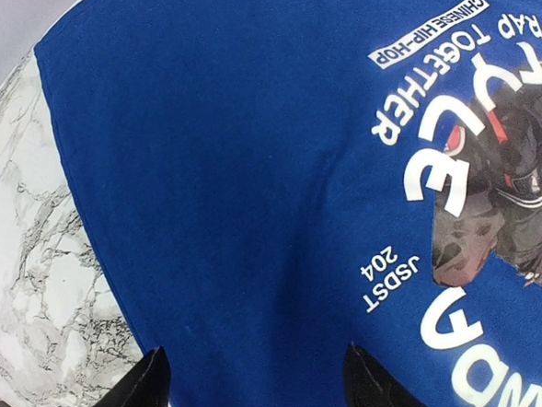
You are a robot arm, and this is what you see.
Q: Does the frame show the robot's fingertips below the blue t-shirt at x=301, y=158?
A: Yes.
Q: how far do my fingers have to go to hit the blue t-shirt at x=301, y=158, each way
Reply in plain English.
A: That's 0.8 inches to the right, 1.9 inches up and 2.8 inches forward.
